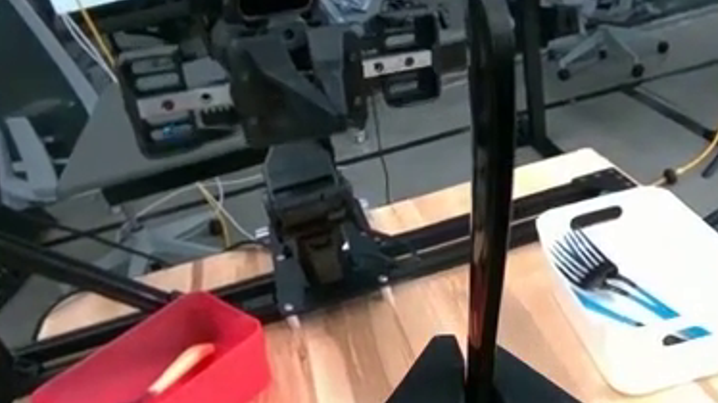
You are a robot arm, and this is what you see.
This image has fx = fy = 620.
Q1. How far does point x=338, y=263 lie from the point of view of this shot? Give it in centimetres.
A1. about 69.7 centimetres

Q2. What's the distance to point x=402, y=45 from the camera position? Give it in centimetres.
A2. about 39.4 centimetres

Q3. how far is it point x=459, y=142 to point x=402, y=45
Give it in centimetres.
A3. about 273.8 centimetres

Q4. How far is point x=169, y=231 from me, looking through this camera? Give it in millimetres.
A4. about 2767 millimetres

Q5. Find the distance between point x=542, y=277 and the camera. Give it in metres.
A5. about 0.657 metres

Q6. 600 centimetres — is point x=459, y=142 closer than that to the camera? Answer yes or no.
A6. yes

